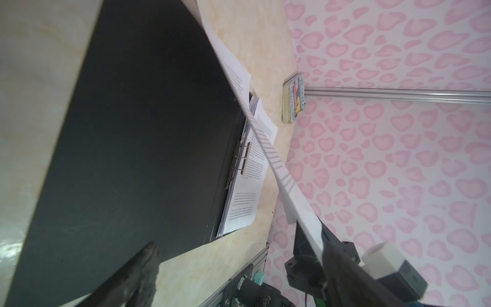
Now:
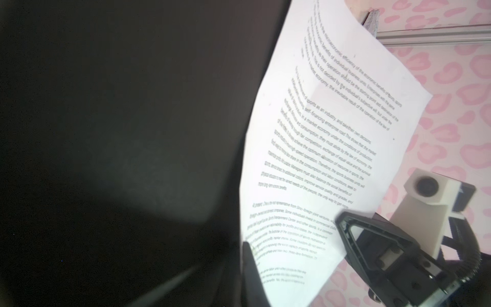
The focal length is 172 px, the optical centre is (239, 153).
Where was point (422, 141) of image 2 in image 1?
[342, 159]
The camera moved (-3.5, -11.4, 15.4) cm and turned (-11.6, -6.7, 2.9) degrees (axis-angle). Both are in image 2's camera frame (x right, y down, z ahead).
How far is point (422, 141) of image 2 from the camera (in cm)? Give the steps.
Same point in image 1: (342, 159)
Lens distortion: small
Without the rotation = (342, 159) rotated by (11.6, 6.7, -2.9) degrees = (373, 117)
Disparity in x = 373 - 422 = -49 px
Pixels from centre = 373 - 239 = 134 px
Depth = (focal length · move right - pixels from centre · move ahead) / disparity = (172 · (-3.5) - 134 · 15.4) / (-49) = (-602 - 2063.6) / (-49) = -2665.6 / (-49) = 54.4 cm
